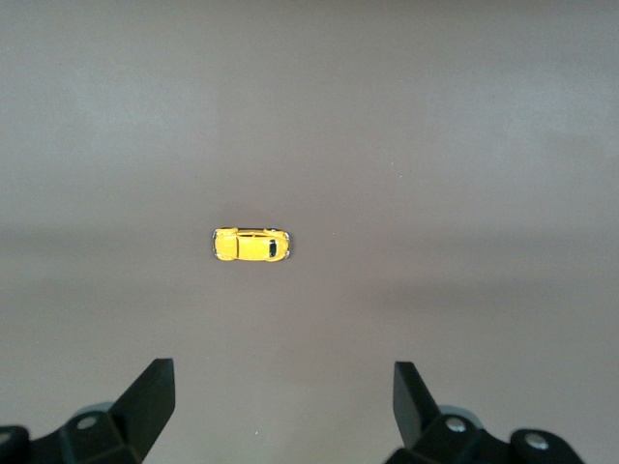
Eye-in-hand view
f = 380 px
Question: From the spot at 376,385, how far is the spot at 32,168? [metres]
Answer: 0.613 metres

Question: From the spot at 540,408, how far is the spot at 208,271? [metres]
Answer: 0.579 metres

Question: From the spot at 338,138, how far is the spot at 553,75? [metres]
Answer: 0.304 metres

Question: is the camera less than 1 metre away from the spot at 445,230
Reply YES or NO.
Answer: YES

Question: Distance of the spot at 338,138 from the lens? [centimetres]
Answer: 52.5 centimetres

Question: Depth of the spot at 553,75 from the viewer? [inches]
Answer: 19.9 inches

